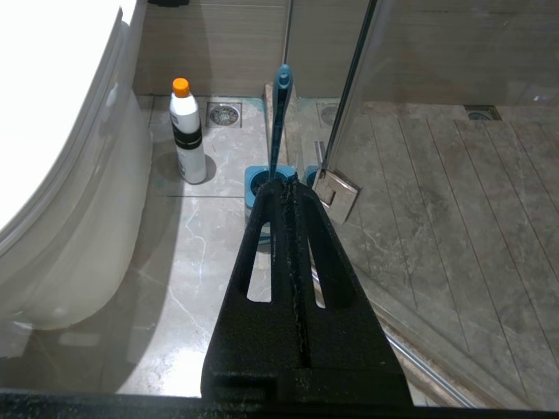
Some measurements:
Let's figure out how wide the cleaner seen at x=187, y=134 is. (in cm) No need to be exact. 6
How far does the camera sit from the cleaner seen at x=187, y=134? (in cm) No need to be exact. 80
